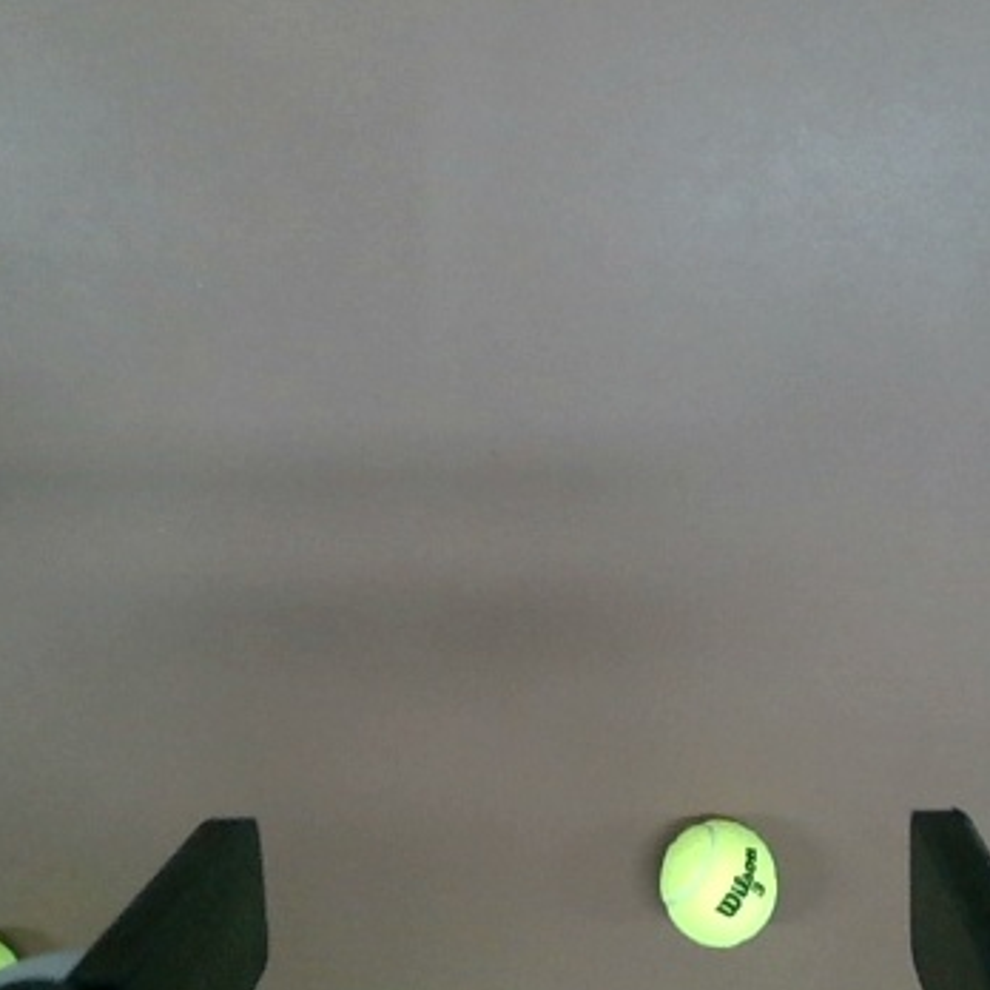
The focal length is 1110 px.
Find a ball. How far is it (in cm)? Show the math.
Position in the image: (721, 883)
Opposite edges: (658, 883), (778, 883)
Size in the image = 778 − 658 = 120 px
Real size ≈ 6.8 cm
Distance from the camera = focal length × real size ÷ size in the image = 1110 × 6.8 ÷ 120 = 62.9 cm
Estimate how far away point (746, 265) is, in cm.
62.7
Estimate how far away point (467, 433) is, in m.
0.641
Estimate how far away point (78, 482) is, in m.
0.646
